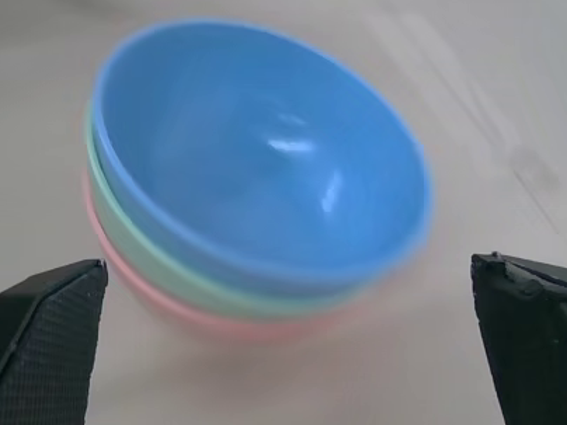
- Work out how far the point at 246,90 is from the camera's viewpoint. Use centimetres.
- It's 26.2 cm away.
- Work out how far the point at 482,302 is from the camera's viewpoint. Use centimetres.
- It's 9.9 cm away.
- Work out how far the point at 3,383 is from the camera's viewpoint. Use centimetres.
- It's 6.0 cm away.
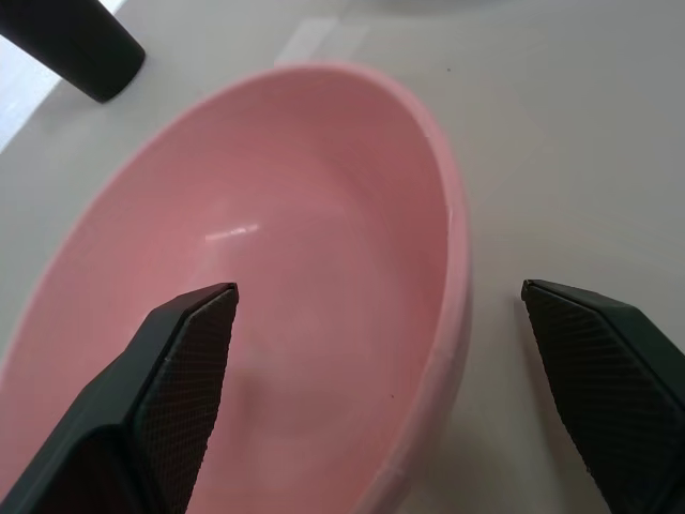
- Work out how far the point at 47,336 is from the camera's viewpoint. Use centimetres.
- It's 15.0 cm away.
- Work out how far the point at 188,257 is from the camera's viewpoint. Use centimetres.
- It's 17.3 cm away.
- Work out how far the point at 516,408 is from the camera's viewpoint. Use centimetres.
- It's 9.9 cm away.
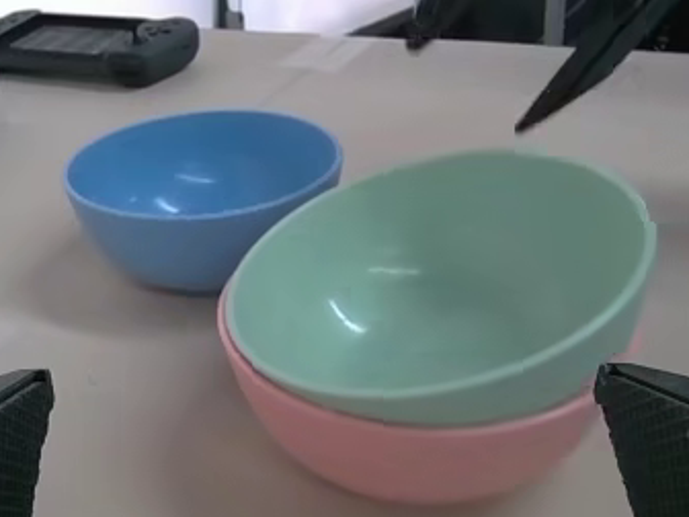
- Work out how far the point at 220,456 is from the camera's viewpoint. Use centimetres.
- It's 28.0 cm away.
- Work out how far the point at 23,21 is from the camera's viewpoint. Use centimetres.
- It's 74.3 cm away.
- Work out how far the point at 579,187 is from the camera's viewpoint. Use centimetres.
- It's 28.6 cm away.
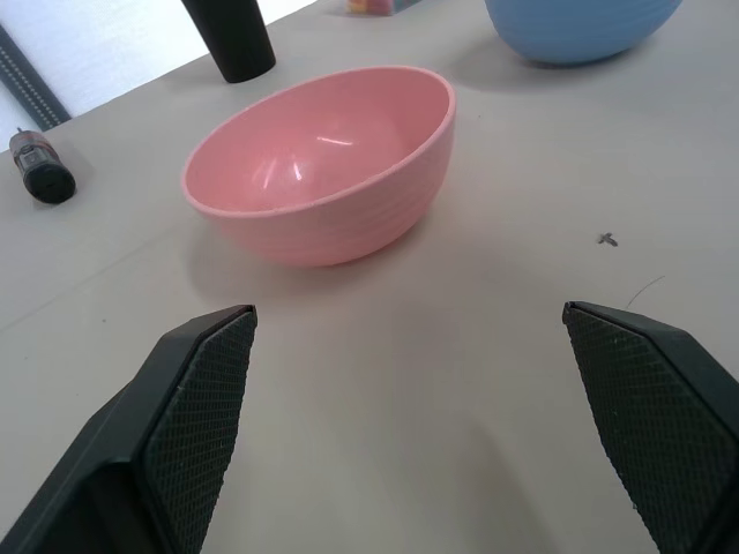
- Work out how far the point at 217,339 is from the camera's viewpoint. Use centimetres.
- It's 8.0 cm away.
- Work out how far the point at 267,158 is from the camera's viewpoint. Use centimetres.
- It's 27.4 cm away.
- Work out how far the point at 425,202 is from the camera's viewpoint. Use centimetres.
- It's 20.5 cm away.
